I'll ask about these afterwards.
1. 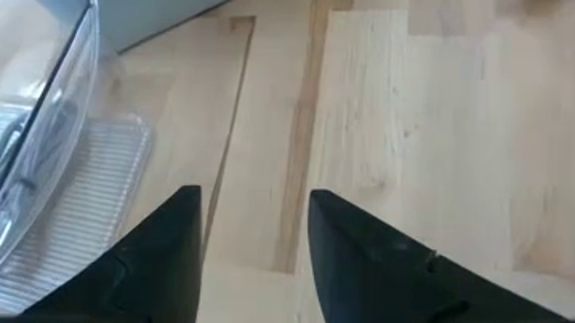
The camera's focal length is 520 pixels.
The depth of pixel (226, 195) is 268 mm.
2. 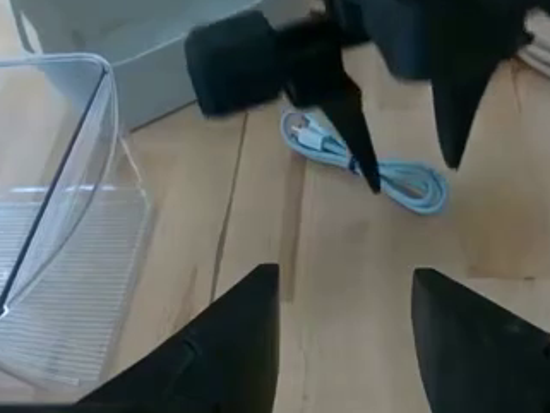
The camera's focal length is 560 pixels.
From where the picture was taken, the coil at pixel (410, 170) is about 308 mm away.
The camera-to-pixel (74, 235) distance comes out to 350 mm.
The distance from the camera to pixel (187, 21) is 463 mm.
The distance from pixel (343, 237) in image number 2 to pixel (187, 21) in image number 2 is 254 mm.
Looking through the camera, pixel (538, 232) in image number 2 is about 289 mm away.
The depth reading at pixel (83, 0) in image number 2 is 444 mm.
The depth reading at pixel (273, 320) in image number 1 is 237 mm.
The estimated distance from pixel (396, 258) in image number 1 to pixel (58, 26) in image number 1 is 344 mm.
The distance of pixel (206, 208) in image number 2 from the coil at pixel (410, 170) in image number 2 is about 125 mm.
